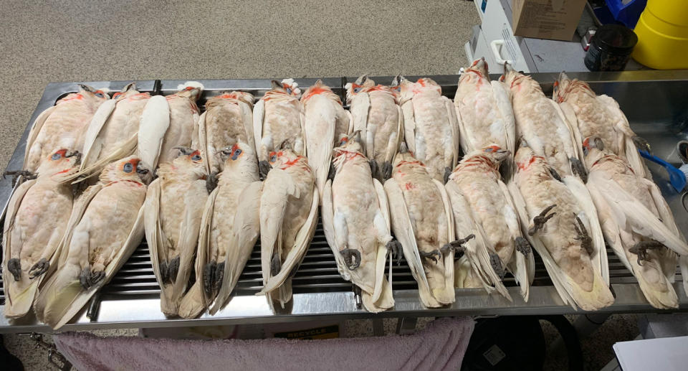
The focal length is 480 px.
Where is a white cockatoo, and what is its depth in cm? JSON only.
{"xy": [359, 226], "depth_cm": 89.2}
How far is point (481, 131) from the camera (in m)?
1.076
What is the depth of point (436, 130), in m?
1.065
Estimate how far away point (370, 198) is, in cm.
92.6
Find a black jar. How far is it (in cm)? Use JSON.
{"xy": [610, 48], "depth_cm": 123.4}
